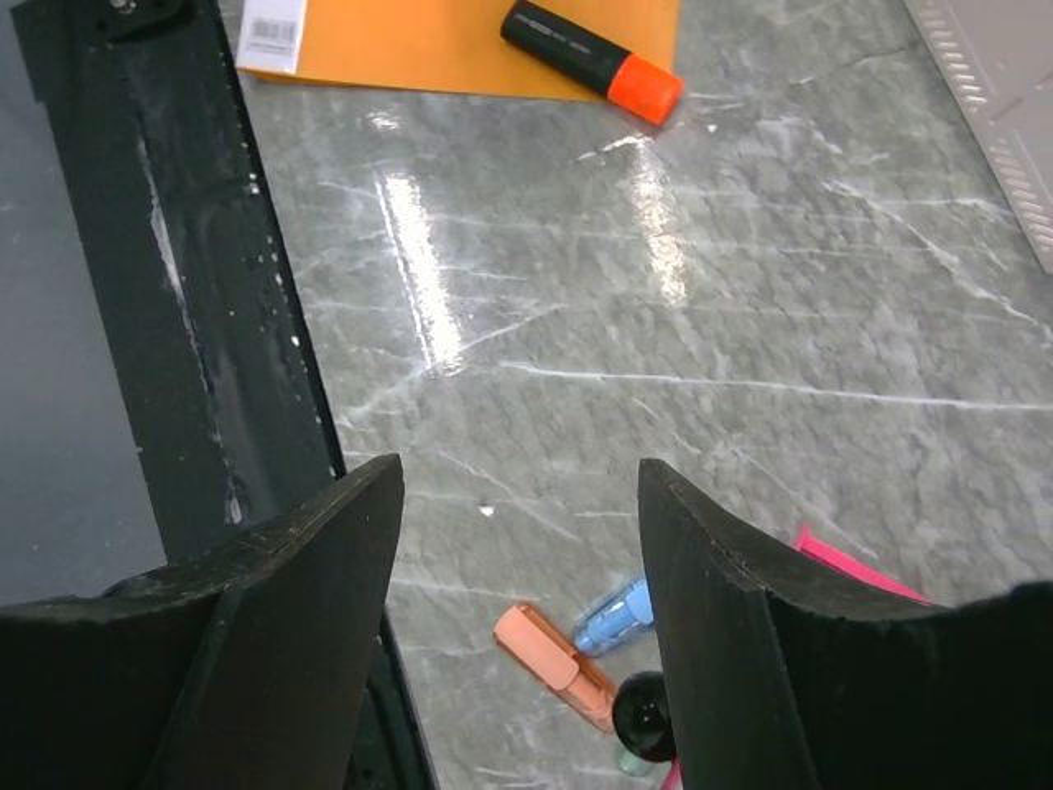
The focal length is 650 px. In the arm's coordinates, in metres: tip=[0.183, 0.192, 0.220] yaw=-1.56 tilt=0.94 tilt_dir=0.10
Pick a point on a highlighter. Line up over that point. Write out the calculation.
Highlighter: pixel (594, 61)
Where the gripper would land: (581, 446)
Error right in the image ≈ 0.010 m
Error up in the image ≈ 0.207 m
Image right, in the arm's axes = (cos(yaw), sin(yaw)) = (cos(-1.56), sin(-1.56)) = (0.011, -1.000)
Image up, in the arm's axes = (-sin(yaw), cos(yaw)) = (1.000, 0.011)
Move = error right * image right + error up * image up = 0.010 * (0.011, -1.000) + 0.207 * (1.000, 0.011) = (0.207, -0.008) m
Goal = tip + move = (0.183, 0.192) + (0.207, -0.008) = (0.390, 0.184) m
Length of the move = sqrt(0.207^2 + (-0.008)^2) = 0.207 m
Lined up before the move (within 0.02 m)? 0.207 >= 0.02, so no
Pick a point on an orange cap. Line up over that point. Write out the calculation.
Orange cap: pixel (645, 89)
Where the gripper would land: (581, 446)
Error right in the image ≈ 0.037 m
Error up in the image ≈ 0.190 m
Image right, in the arm's axes = (cos(yaw), sin(yaw)) = (cos(-1.56), sin(-1.56)) = (0.011, -1.000)
Image up, in the arm's axes = (-sin(yaw), cos(yaw)) = (1.000, 0.011)
Move = error right * image right + error up * image up = 0.037 * (0.011, -1.000) + 0.190 * (1.000, 0.011) = (0.190, -0.035) m
Goal = tip + move = (0.183, 0.192) + (0.190, -0.035) = (0.373, 0.157) m
Length of the move = sqrt(0.190^2 + (-0.035)^2) = 0.193 m
Lined up before the move (within 0.02 m)? 0.193 >= 0.02, so no
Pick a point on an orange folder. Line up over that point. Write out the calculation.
Orange folder: pixel (422, 45)
Where the gripper would land: (581, 446)
Error right in the image ≈ -0.091 m
Error up in the image ≈ 0.233 m
Image right, in the arm's axes = (cos(yaw), sin(yaw)) = (cos(-1.56), sin(-1.56)) = (0.011, -1.000)
Image up, in the arm's axes = (-sin(yaw), cos(yaw)) = (1.000, 0.011)
Move = error right * image right + error up * image up = -0.091 * (0.011, -1.000) + 0.233 * (1.000, 0.011) = (0.232, 0.094) m
Goal = tip + move = (0.183, 0.192) + (0.232, 0.094) = (0.415, 0.286) m
Length of the move = sqrt(0.232^2 + 0.094^2) = 0.250 m
Lined up before the move (within 0.02 m)? 0.250 >= 0.02, so no
